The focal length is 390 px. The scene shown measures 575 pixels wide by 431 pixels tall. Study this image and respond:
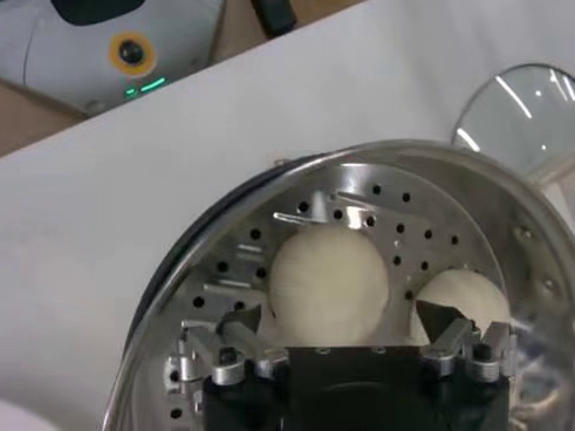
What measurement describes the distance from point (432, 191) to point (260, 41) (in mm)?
989

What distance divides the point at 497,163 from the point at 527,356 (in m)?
0.18

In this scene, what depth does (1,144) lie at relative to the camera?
97.5 cm

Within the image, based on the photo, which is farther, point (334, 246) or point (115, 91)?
point (115, 91)

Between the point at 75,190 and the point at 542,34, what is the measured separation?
1.891 ft

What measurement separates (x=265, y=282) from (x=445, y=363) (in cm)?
12.8

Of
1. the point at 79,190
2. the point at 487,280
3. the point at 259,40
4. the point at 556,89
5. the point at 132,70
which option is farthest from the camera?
the point at 259,40

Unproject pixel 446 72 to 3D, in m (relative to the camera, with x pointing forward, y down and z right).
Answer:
(0.445, -0.170, 0.189)

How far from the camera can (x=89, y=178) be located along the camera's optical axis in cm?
35.3

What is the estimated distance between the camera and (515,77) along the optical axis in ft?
1.55

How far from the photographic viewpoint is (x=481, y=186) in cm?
22.7

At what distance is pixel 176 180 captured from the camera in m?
0.37

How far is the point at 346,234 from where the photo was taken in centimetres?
23.8

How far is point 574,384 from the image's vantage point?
240 millimetres

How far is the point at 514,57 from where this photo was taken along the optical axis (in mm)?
471

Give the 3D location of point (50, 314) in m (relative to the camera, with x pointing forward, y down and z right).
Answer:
(0.347, 0.084, -0.199)

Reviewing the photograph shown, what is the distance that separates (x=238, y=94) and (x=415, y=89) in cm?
20.2

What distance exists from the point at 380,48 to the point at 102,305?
380mm

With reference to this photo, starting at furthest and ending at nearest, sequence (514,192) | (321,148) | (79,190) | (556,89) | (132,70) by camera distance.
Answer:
(132,70) > (556,89) > (321,148) > (79,190) > (514,192)

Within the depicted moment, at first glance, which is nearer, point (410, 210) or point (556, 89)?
point (410, 210)

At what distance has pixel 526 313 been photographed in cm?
28.0

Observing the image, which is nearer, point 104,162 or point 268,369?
point 268,369

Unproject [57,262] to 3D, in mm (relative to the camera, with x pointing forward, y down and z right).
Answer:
(347, 40, -194)
